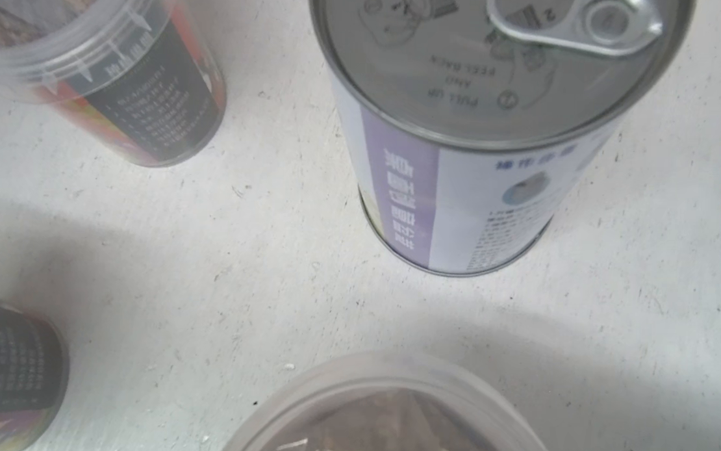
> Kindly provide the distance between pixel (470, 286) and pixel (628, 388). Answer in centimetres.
5.8 centimetres
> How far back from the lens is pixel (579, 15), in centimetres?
8.6 centimetres
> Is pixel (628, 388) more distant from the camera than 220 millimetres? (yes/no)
No
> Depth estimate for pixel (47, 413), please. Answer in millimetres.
144 millimetres
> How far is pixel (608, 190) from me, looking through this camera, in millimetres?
159 millimetres
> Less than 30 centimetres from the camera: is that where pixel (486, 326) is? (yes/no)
Yes
